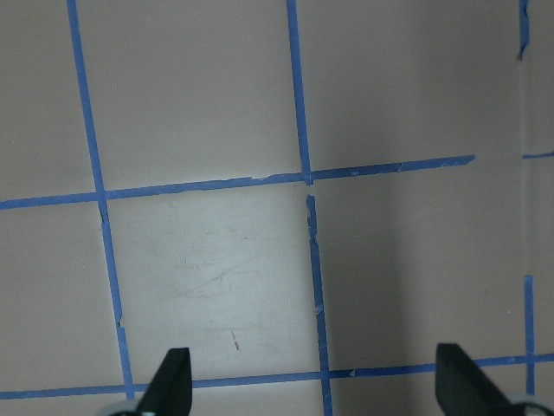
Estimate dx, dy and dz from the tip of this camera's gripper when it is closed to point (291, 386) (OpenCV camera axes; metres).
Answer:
(0.002, 0.159, 0.331)

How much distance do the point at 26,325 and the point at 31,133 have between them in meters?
0.23

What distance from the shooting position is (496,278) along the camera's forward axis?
46.4 centimetres

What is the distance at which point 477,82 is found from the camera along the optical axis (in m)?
0.44

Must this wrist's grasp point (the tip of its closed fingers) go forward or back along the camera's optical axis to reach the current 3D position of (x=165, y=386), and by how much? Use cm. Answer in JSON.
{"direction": "back", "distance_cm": 4.2}

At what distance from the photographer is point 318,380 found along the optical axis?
0.49 m

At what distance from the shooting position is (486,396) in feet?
0.36

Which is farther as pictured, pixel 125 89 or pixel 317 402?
pixel 317 402

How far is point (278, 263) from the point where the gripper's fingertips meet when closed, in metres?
0.31

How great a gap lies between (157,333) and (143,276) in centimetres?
7.3

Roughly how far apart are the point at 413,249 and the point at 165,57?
0.35 m

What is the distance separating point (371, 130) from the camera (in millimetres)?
449

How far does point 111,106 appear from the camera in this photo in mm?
456

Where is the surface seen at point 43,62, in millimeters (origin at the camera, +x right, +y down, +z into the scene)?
(-266, -166, 452)

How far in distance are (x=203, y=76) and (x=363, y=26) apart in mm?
183

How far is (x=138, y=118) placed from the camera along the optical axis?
0.46m

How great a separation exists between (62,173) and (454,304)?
0.48 m

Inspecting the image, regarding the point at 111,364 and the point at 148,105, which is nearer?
the point at 148,105

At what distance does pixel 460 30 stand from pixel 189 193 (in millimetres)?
348

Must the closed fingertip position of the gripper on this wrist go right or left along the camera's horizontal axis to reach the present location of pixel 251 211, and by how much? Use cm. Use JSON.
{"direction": "left", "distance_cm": 4.5}

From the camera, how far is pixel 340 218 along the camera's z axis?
18.21 inches

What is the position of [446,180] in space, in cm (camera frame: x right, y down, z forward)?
(18.8, -3.3, 45.2)

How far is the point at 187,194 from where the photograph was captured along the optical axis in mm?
466

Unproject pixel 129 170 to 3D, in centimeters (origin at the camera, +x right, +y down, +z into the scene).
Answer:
(-17.3, -4.6, 46.4)

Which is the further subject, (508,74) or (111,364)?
(111,364)
